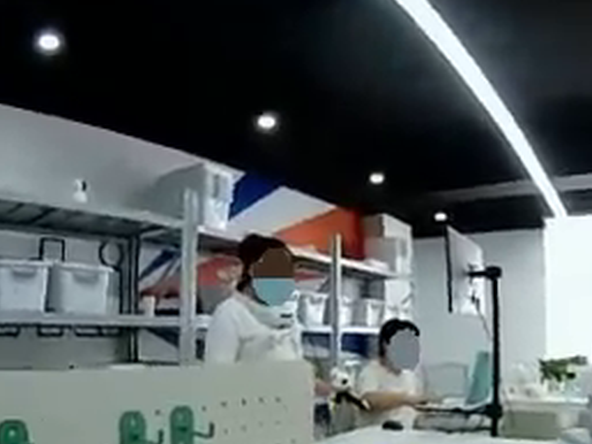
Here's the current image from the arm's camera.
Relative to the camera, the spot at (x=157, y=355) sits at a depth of 308.7 cm.
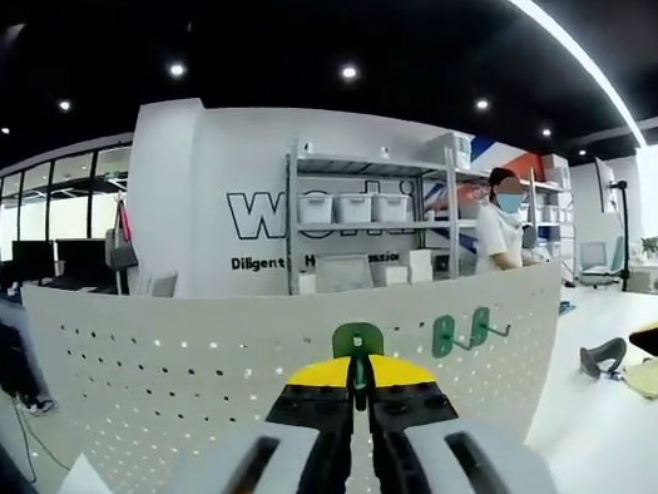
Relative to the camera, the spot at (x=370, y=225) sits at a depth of 215.5 cm.
